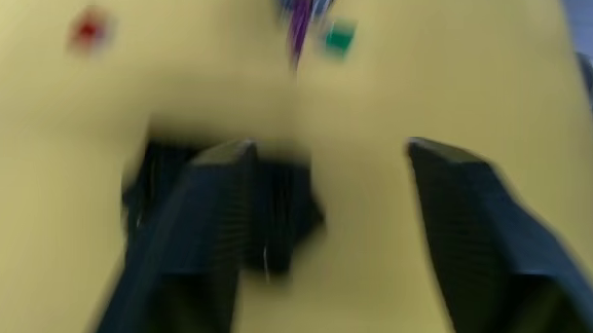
I want to know how far the green fuse is from the camera. Report lengths in millimeters. Number only. 223
need width of the green fuse
Report lengths in millimeters. Number only. 14
